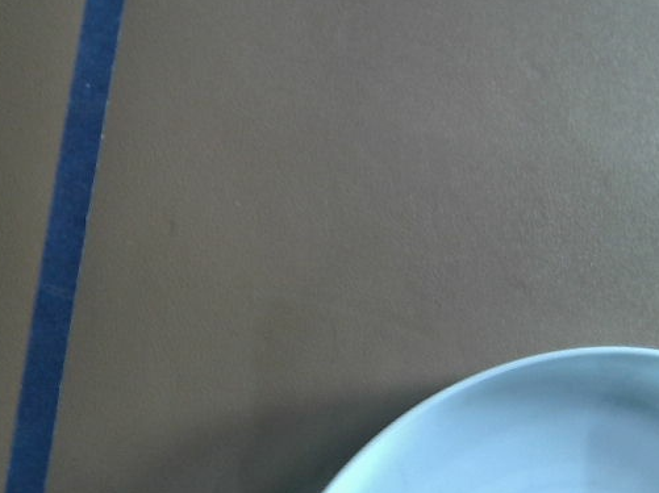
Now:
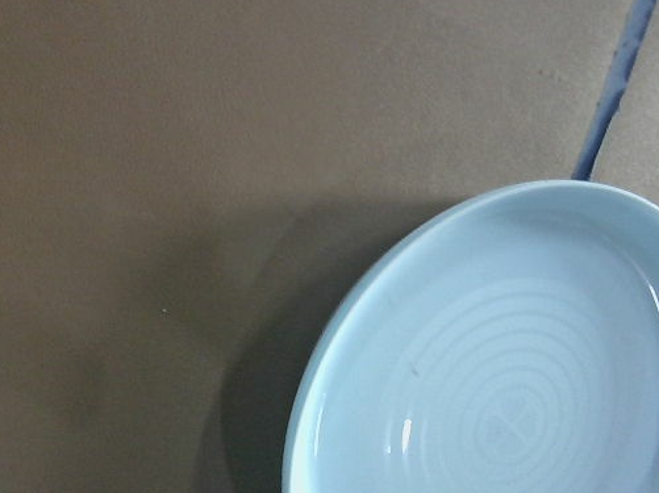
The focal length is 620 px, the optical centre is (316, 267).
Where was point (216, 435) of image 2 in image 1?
out of view
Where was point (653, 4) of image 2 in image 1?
out of view
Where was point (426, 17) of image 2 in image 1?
out of view
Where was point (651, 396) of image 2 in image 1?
out of view
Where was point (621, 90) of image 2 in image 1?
out of view
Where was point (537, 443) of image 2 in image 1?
out of view
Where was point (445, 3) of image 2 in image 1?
out of view
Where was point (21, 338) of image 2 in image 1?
out of view
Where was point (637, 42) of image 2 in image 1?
out of view
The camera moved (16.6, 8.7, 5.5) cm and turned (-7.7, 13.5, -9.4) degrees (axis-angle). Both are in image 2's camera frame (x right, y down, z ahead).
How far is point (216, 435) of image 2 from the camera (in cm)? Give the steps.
Same point in image 1: out of view, so can't triangulate
Depth by eye ≈ 20.1 cm
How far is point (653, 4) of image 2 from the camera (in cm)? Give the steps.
Same point in image 1: out of view, so can't triangulate
Depth by eye ≈ 23.1 cm
